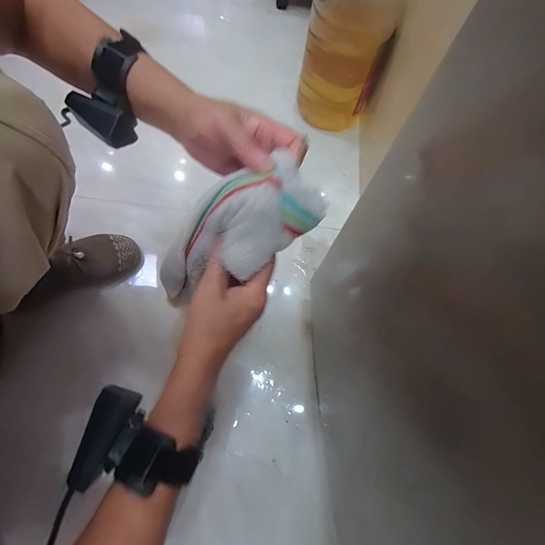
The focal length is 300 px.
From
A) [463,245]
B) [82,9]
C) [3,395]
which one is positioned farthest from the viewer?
[3,395]

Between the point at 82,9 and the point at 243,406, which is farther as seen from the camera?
the point at 243,406

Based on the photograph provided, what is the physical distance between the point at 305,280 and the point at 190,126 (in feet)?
1.238

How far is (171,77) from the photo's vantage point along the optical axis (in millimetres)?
287

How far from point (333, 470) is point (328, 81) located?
2.348ft

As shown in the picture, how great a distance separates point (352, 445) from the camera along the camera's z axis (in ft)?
1.612

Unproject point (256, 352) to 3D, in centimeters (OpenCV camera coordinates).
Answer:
(-2.8, 14.3, 53.7)

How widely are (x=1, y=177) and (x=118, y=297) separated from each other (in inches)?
15.19

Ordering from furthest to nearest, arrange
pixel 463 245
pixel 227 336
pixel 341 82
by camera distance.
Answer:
pixel 341 82, pixel 463 245, pixel 227 336

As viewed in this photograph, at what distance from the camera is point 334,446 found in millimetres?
490

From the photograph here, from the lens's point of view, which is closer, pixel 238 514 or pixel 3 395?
pixel 238 514

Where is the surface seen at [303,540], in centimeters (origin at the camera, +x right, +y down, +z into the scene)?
(4.6, 39.8, 44.2)

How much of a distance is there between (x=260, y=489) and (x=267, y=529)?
2.05 inches

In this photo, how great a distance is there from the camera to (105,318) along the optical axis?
54.2cm

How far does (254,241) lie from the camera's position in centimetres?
24.8

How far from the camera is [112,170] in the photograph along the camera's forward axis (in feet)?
2.072

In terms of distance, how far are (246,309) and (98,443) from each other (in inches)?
6.10

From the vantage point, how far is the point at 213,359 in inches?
9.62

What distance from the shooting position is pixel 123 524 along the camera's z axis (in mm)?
190

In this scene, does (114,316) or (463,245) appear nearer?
(463,245)

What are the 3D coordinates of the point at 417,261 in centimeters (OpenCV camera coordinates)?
(23.5, -1.9, 48.5)

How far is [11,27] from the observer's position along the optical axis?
0.285m

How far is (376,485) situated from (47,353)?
59.6 cm
